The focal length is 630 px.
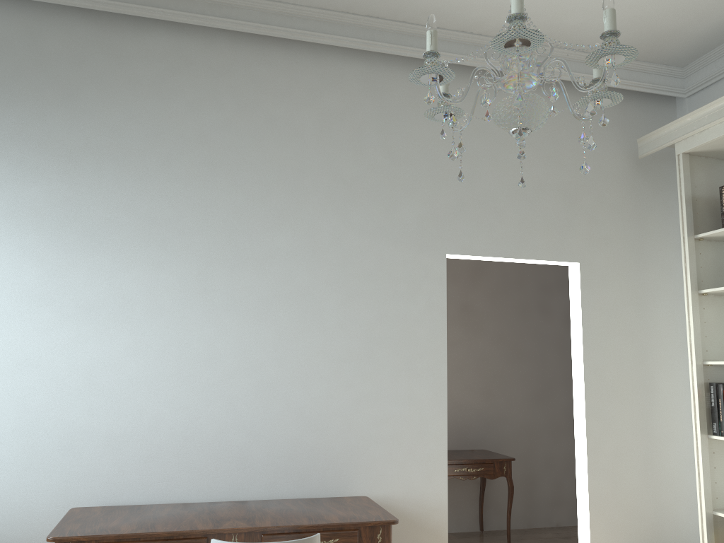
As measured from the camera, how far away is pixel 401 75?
3.81 metres

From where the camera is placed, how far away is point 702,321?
3.64 metres

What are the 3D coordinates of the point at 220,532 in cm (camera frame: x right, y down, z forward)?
(-58, 107, 258)

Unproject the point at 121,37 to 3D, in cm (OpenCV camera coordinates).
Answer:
(-130, -127, 340)

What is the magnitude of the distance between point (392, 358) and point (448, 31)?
6.47 feet

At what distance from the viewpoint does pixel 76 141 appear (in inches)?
128

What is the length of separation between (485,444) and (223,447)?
2798mm

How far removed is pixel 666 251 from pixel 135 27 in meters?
3.53

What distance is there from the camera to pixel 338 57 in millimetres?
3715

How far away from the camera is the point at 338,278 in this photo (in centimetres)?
352

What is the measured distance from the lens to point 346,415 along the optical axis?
11.2ft

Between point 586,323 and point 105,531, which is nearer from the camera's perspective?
point 105,531

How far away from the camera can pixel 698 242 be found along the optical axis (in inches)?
146

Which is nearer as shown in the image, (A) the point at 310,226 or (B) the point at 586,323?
(A) the point at 310,226

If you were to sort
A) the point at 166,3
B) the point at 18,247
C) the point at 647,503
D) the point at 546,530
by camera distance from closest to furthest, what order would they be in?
the point at 18,247 < the point at 166,3 < the point at 647,503 < the point at 546,530

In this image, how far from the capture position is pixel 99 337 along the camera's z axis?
10.3ft

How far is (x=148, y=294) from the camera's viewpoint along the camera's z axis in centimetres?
324

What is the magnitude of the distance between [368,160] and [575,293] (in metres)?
1.57

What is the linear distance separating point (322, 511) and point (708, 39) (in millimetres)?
3534

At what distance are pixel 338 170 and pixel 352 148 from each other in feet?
0.55

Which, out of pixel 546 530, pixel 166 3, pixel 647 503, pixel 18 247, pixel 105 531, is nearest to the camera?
pixel 105 531

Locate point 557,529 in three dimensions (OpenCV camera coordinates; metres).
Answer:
(1.66, 2.18, 5.31)

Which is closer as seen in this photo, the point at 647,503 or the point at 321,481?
the point at 321,481
